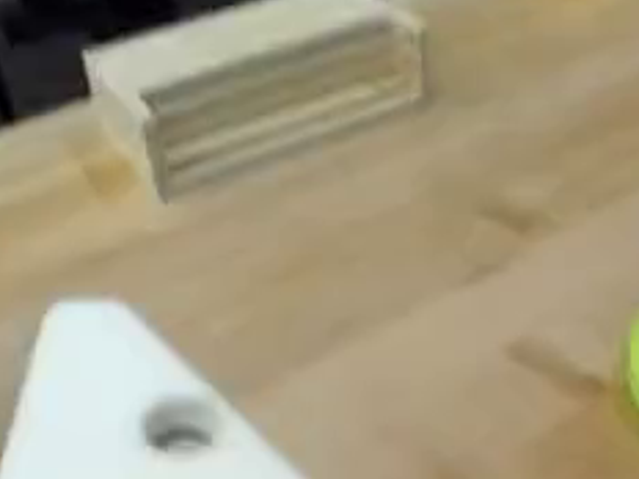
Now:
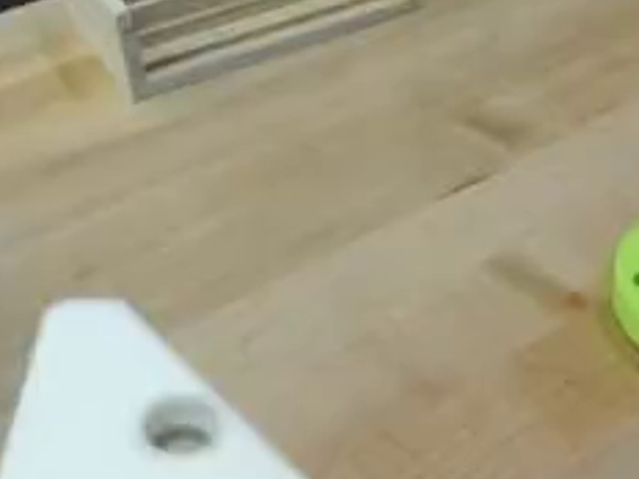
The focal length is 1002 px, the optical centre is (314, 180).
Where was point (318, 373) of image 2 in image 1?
[341, 463]
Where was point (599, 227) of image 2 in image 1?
[614, 312]
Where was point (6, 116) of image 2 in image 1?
[38, 219]
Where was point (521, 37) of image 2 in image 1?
[533, 128]
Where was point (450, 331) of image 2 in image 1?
[470, 419]
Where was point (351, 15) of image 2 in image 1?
[367, 112]
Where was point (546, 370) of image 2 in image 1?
[566, 455]
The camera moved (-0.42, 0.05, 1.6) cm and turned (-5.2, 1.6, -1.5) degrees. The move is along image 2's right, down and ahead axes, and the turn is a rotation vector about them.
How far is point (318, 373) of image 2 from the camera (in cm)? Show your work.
Match in image 1: (341, 463)
Lens distortion: small
With the camera's turn undone = (341, 463) rotated by (5.2, -1.6, 1.5) degrees = (307, 367)
Shift in x = 307 − 318 = -11 px
Pixels from centre = 307 − 314 = -7 px
Depth = (focal length × move right − pixels from centre × move ahead) / shift = (1002 × (-0.42) − (-7) × 1.6) / (-11) = (-420.84 − (-11.2)) / (-11) = -409.64 / (-11) = 37.2 cm
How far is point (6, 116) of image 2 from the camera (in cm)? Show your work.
Match in image 1: (38, 219)
Lens distortion: small
With the camera's turn undone = (38, 219) rotated by (5.2, -1.6, 1.5) degrees = (8, 120)
Shift in y = 120 − 116 = 4 px, too small to triangulate
Depth by eye ≈ 53.9 cm
